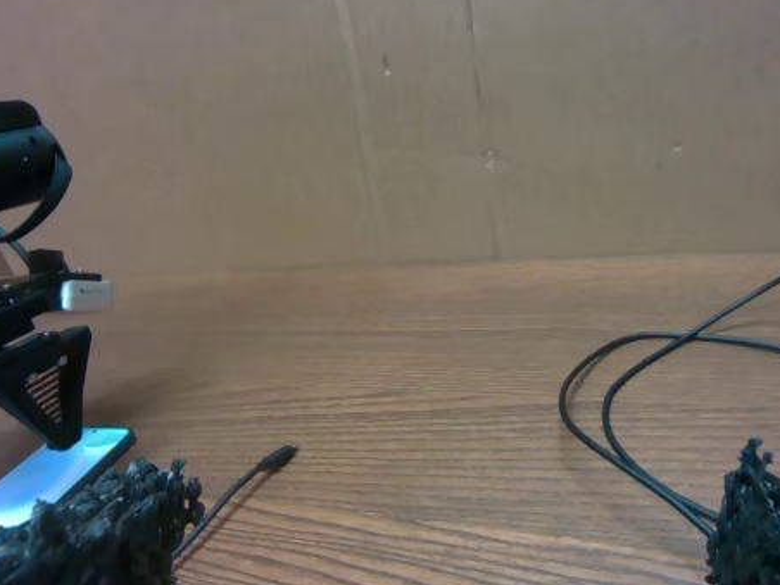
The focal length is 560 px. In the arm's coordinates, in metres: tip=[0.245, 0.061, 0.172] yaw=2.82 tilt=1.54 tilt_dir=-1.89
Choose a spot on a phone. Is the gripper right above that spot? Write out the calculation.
Phone: at (52, 473)
Spot straight below the gripper: below the picture
Offset right in the picture ≈ -0.328 m
Offset up in the picture ≈ 0.234 m
Picture right, in the arm's axes = (cos(yaw), sin(yaw)) = (cos(2.82), sin(2.82)) = (-0.949, 0.316)
Picture up, in the arm's axes = (-sin(yaw), cos(yaw)) = (-0.316, -0.949)
Move = offset right × picture right + offset up × picture up = -0.328 × (-0.949, 0.316) + 0.234 × (-0.316, -0.949) = (0.237, -0.326) m
Goal = tip + move = (0.245, 0.061) + (0.237, -0.326) = (0.482, -0.265) m
Distance to move = √(0.237² + (-0.326)²) = 0.403 m
Lined up (within 0.02 m)? 0.403 ≥ 0.02, so no
